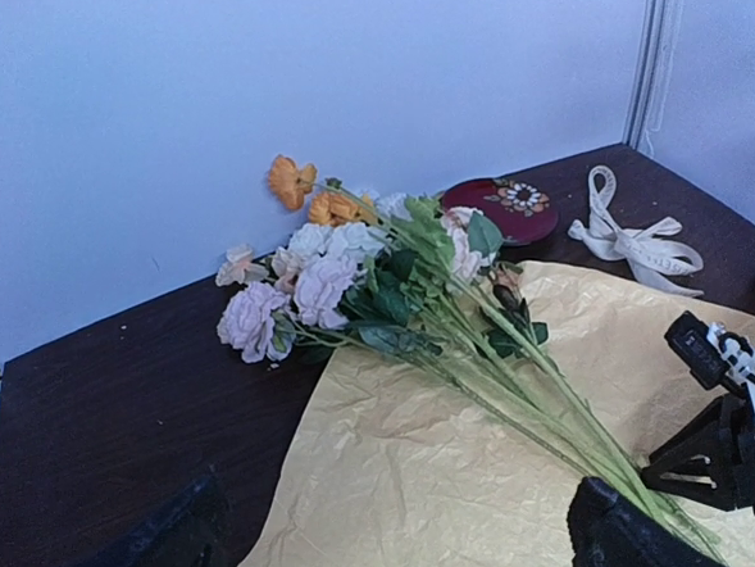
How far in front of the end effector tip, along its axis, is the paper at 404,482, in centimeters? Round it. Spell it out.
sixteen centimetres
